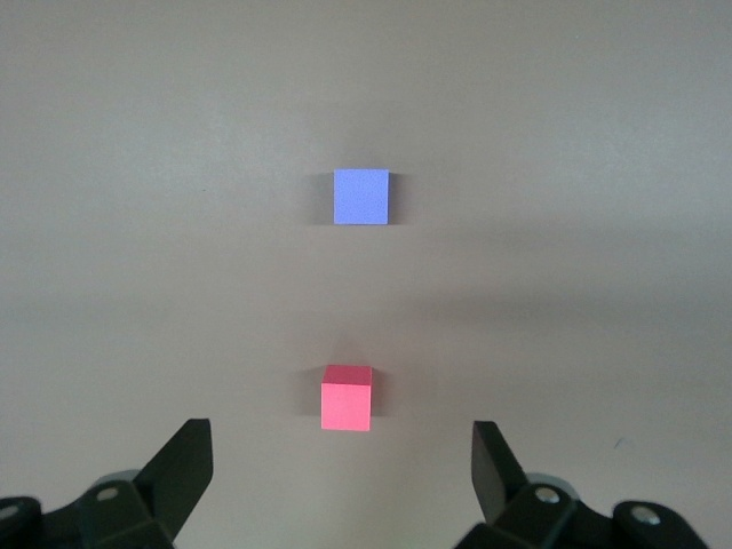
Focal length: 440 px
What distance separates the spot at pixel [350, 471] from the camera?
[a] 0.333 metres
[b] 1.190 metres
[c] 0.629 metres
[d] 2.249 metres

[c]

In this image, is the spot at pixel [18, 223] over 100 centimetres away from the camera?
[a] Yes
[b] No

[b]

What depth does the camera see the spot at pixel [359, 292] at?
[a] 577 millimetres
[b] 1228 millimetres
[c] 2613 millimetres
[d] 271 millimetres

[a]

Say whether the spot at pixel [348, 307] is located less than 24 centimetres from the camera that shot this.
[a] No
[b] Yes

[a]

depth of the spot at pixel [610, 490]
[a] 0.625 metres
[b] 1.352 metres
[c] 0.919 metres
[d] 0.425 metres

[a]

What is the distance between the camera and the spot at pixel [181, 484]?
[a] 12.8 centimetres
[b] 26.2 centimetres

[a]

